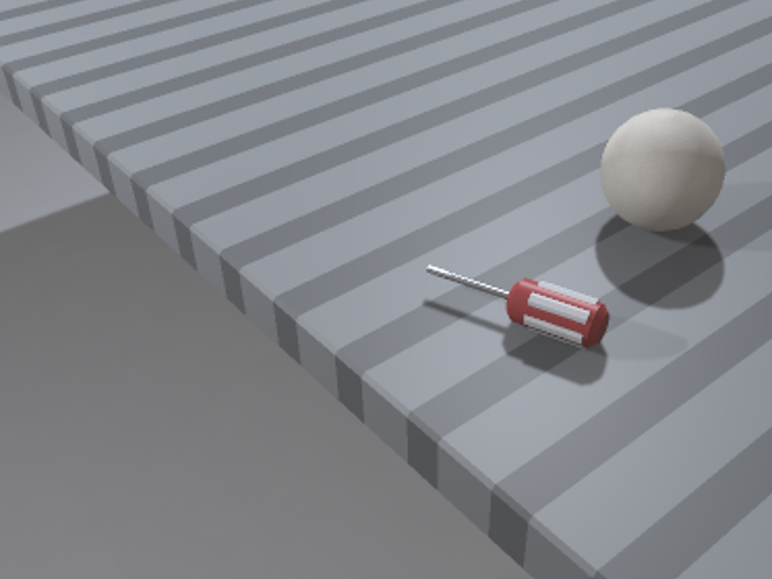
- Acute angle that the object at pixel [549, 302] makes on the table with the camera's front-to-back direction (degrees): 56°
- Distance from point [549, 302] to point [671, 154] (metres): 0.094 meters
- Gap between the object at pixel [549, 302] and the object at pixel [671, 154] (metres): 0.063 meters
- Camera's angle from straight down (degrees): 52°
